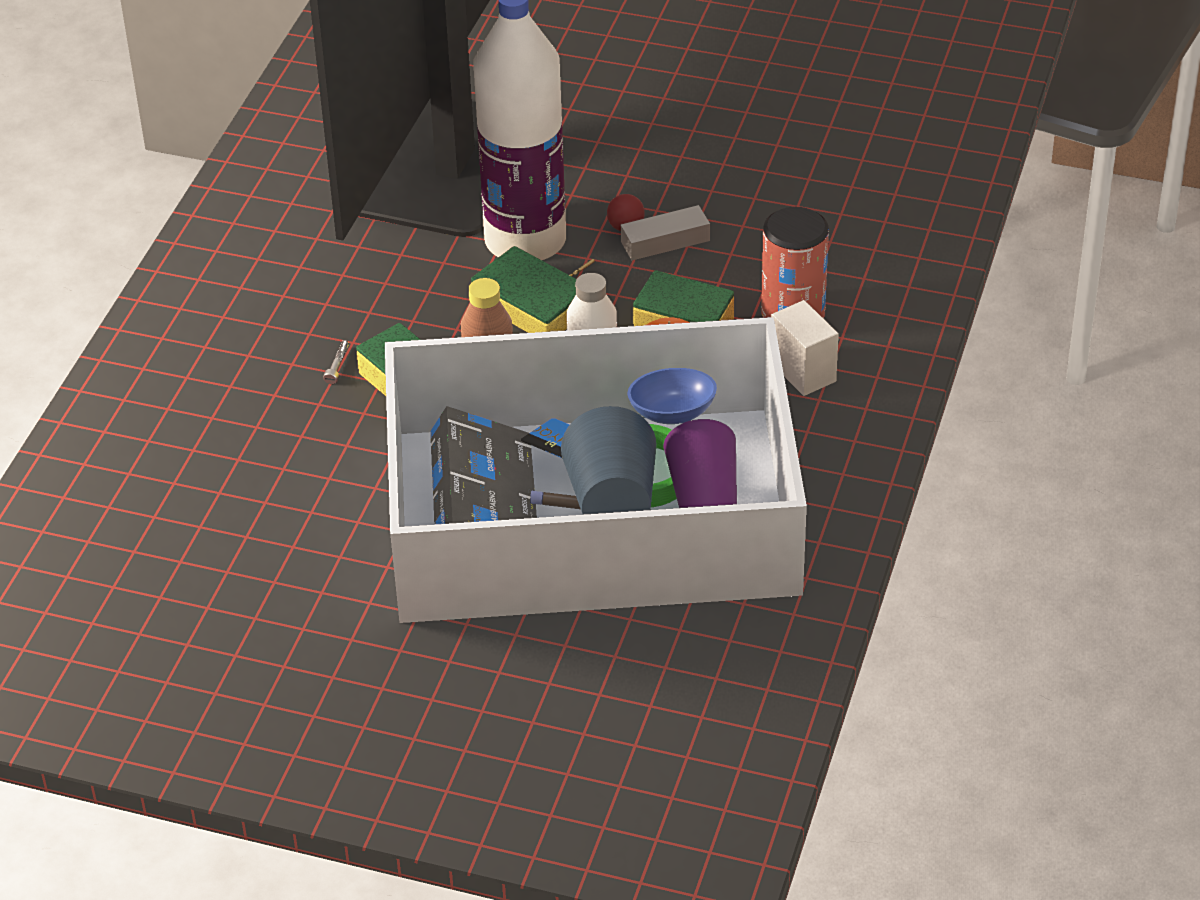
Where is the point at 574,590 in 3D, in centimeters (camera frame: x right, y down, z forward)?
(-2.4, 13.1, 267.9)

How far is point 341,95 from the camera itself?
2.83m

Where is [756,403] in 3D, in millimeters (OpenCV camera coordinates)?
(157, -47, 2877)

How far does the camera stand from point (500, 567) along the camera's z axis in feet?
8.69

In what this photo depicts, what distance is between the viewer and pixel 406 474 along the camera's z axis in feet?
9.28

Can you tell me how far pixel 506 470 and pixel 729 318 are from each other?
1.120 ft

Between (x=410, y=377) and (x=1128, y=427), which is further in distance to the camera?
(x=1128, y=427)

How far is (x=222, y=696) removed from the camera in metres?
2.63

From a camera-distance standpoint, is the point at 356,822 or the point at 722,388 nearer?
the point at 356,822

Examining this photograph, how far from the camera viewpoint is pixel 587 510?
2.67 metres

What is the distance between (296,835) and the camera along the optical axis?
2.52m

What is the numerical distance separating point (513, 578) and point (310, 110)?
819 millimetres

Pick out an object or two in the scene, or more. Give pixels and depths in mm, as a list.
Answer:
- box (806, 347): 2856 mm
- sponge (531, 290): 2977 mm

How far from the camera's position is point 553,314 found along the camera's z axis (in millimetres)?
2949

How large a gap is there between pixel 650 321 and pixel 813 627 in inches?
17.07

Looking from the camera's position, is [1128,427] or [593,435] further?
[1128,427]

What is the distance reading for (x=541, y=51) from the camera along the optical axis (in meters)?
2.90

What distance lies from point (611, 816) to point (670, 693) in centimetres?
15.1
